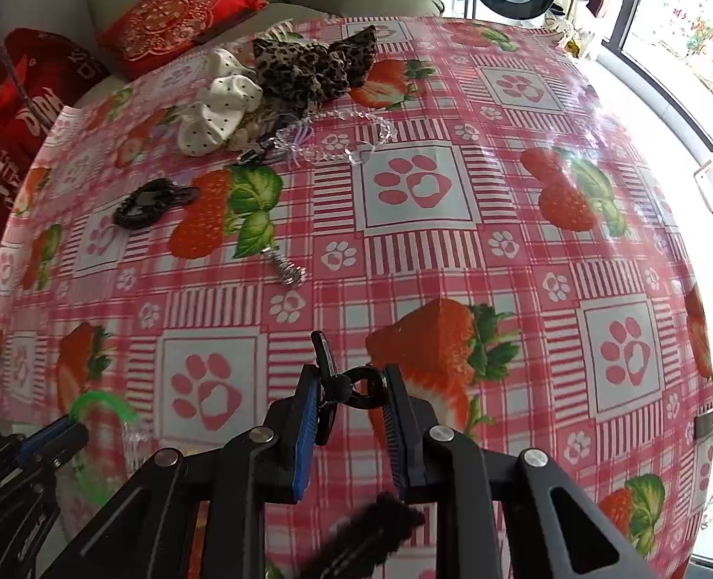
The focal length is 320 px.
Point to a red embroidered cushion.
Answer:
[177, 16]

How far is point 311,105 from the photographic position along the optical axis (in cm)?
20.9

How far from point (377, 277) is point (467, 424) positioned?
0.091m

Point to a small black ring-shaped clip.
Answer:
[351, 389]

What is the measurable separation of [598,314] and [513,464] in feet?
0.467

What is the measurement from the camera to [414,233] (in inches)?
7.03

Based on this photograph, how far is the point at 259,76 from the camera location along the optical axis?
0.206 meters

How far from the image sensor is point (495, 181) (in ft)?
0.619

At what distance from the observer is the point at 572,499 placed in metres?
0.044

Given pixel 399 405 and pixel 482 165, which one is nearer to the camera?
pixel 399 405

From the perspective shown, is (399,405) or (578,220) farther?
(578,220)

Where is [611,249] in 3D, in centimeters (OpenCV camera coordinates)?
(17.6, -2.9, 16.5)

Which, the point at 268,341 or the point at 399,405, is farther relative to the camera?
the point at 268,341

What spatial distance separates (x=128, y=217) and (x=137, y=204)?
0.012 m

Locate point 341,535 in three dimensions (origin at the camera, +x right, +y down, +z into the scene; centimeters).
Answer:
(-0.7, 12.4, 12.5)

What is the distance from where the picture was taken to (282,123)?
216 mm

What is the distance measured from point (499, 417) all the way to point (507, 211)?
12.3cm

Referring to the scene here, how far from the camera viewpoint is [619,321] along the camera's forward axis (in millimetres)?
148

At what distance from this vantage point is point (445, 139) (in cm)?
20.4
